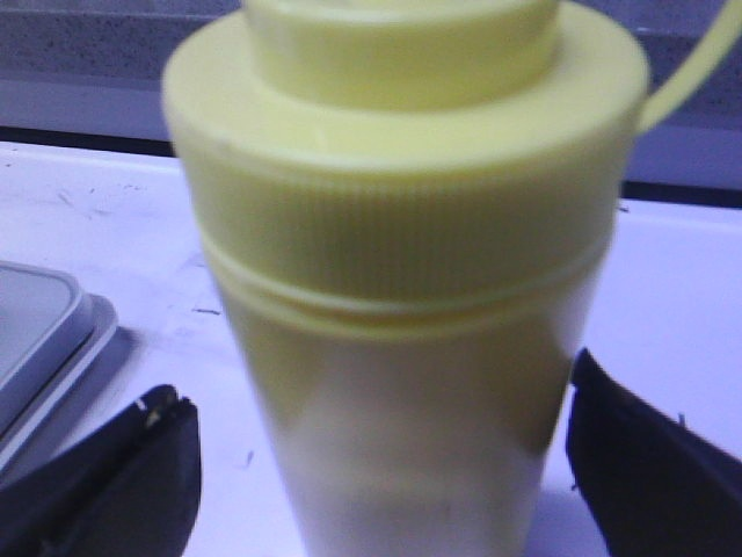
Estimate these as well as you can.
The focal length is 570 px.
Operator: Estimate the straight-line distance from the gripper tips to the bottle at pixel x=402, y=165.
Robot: The bottle at pixel x=402, y=165 is 0.062 m away.
